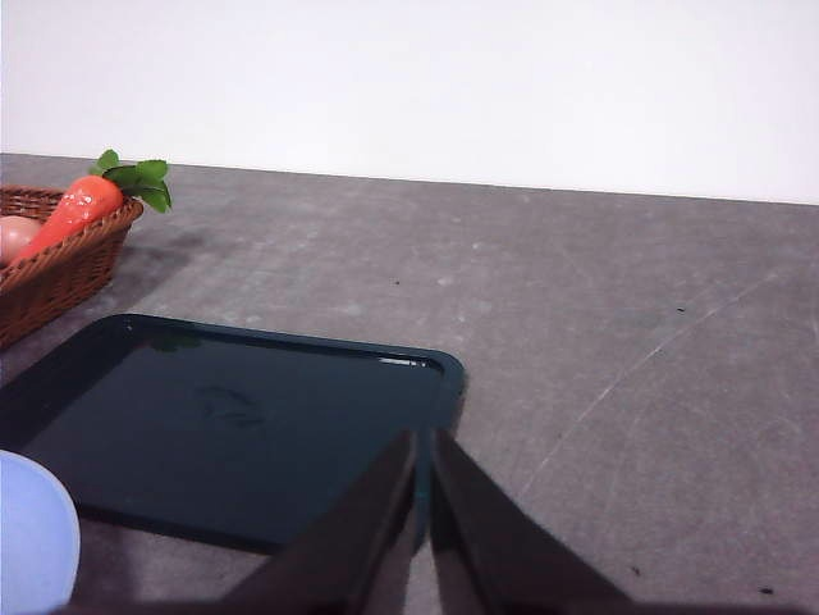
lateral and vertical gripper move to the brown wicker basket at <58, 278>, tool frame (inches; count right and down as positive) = -10.1, 2.3
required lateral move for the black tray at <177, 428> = left
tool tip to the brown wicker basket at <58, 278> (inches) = 15.4
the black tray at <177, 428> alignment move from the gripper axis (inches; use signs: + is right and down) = -5.3, 4.3
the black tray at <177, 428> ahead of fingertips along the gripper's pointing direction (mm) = 173
